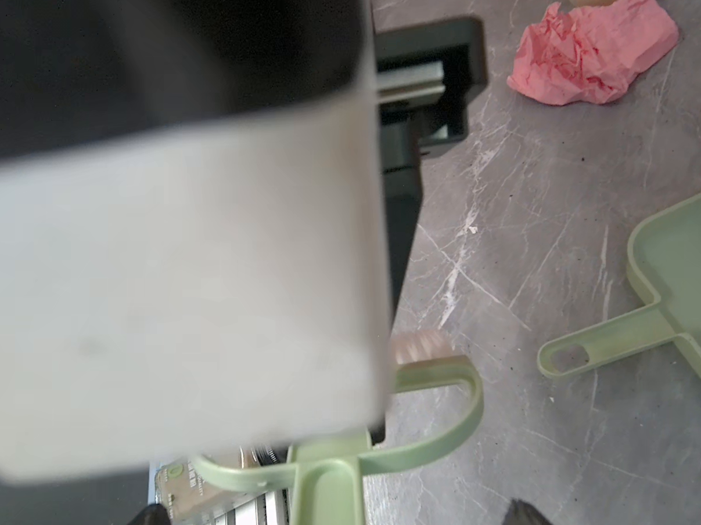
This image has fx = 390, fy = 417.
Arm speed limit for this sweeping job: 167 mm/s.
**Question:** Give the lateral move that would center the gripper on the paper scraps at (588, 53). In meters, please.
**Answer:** right by 0.20 meters

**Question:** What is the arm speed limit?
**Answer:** 167 mm/s

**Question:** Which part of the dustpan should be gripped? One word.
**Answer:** Handle

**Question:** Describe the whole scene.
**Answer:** A large, blurry white and black object fills much of the left side, close to the camera. Beyond it is a grey marble-patterned surface with a crumpled pink piece of paper at the top and a pale green dustpan at the right edge. A matching green brush is at the bottom, partly hidden by the blurry object.

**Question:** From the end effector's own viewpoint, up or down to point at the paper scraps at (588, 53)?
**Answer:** up

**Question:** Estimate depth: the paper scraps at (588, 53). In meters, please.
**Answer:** 0.31 meters

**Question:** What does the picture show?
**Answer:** A wrist-camera view of a grey marbled surface with a green dustpan, a green brush and crumpled pink paper, partly blocked by a blurry white and black object.

